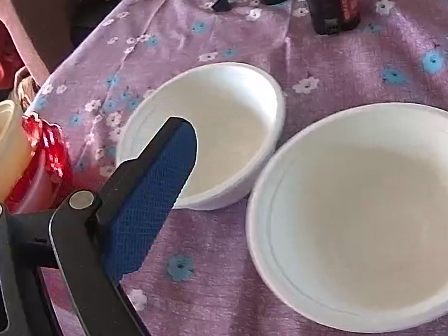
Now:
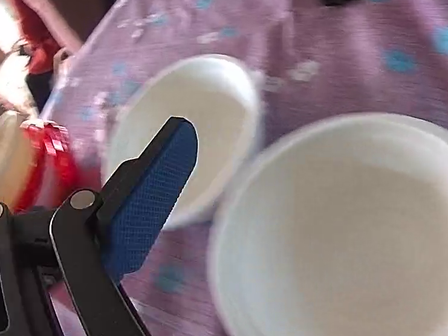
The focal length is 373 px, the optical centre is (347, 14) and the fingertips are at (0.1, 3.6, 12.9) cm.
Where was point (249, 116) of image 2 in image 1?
[274, 108]
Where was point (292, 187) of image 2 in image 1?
[315, 165]
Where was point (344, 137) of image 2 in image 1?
[363, 122]
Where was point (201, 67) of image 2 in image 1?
[216, 73]
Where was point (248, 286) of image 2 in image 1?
[281, 249]
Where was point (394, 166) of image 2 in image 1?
[406, 147]
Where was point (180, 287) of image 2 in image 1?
[190, 274]
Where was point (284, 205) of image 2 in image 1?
[307, 182]
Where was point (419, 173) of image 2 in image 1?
[428, 152]
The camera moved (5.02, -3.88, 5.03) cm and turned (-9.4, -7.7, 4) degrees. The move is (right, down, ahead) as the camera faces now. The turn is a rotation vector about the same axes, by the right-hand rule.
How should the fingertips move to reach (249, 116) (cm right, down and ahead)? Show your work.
In image 1: (274, 108)
Lens distortion: small
Corrected for the turn = (274, 108) rotated by (9.4, 7.7, -4) degrees = (331, 47)
Parallax in x = 331 - 249 = 82 px
Pixels from centre = 331 - 347 = -16 px
Depth = (focal length · move right - pixels from centre · move ahead) / parallax = (373 · 5.02 - (-16) · 5.03) / 82 = (1872.46 - (-80.48)) / 82 = 1952.94 / 82 = 23.8 cm
Right of the camera ≈ -6.5 cm
Down from the camera ≈ 6.9 cm
Offset = (right, down, depth) - fingertips = (-6.5, 6.9, 23.8) - (0.1, 3.6, 12.9) = (-6.6, 3.3, 10.9) cm
Would the fingertips close on that exact spot? no
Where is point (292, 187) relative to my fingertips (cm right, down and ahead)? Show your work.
In image 1: (315, 165)
Lens distortion: large, but it mostly cancels out here
Corrected for the turn = (315, 165) rotated by (9.4, 7.7, -4) degrees = (374, 98)
Parallax in y = 98 - 187 = -89 px
Pixels from centre = 98 - 14 = 84 px
Depth = (focal length · move down - pixels from centre · move ahead) / parallax = (373 · (-3.88) - 84 · 5.03) / (-89) = (-1447.24 - 422.52) / (-89) = -1869.76 / (-89) = 21.0 cm
Right of the camera ≈ -3.4 cm
Down from the camera ≈ 10.6 cm
Offset = (right, down, depth) - fingertips = (-3.4, 10.6, 21.0) - (0.1, 3.6, 12.9) = (-3.5, 7.0, 8.1) cm
Would the fingertips close on that exact spot? no
